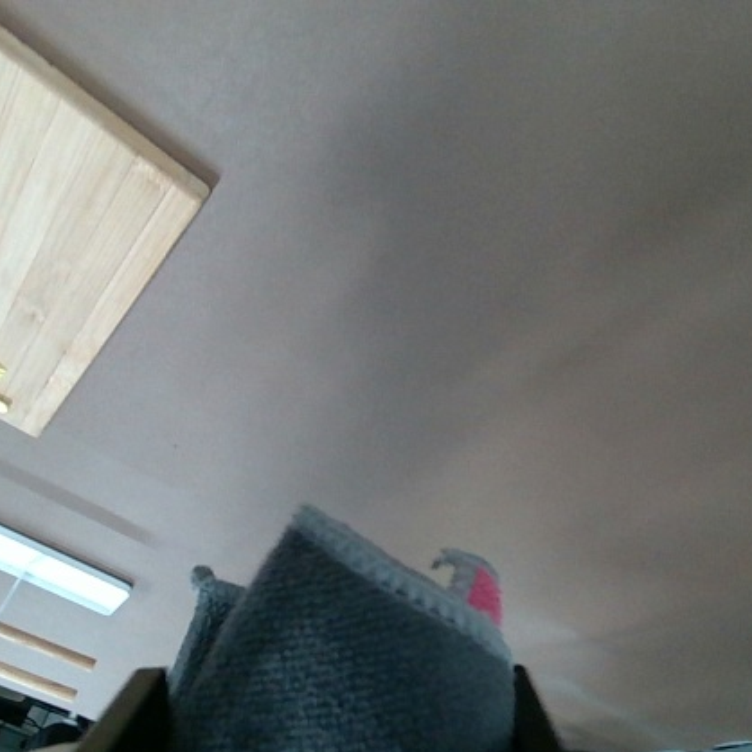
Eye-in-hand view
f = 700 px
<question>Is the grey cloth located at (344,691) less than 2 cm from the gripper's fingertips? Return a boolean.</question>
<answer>False</answer>
